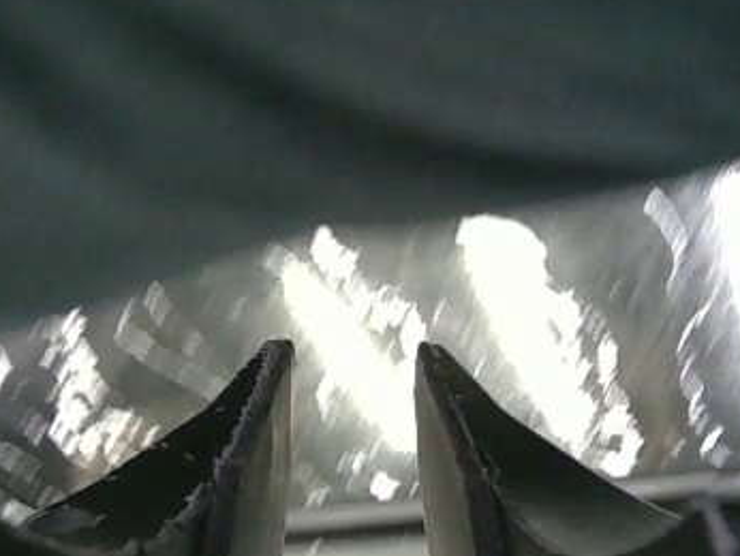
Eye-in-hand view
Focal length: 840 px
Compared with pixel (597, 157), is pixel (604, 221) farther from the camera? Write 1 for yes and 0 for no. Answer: 1
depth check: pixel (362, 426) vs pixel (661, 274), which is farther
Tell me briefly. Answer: For pixel (362, 426) versus pixel (661, 274), the deeper object is pixel (362, 426).
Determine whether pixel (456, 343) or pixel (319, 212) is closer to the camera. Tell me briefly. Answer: Of pixel (456, 343) and pixel (319, 212), the lower depth value goes to pixel (319, 212).
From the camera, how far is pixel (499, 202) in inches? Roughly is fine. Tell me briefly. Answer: The range from the camera to pixel (499, 202) is 9 inches.
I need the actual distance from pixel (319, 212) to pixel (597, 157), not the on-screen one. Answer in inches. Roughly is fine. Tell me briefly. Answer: Going straight from pixel (319, 212) to pixel (597, 157) covers 3 inches.
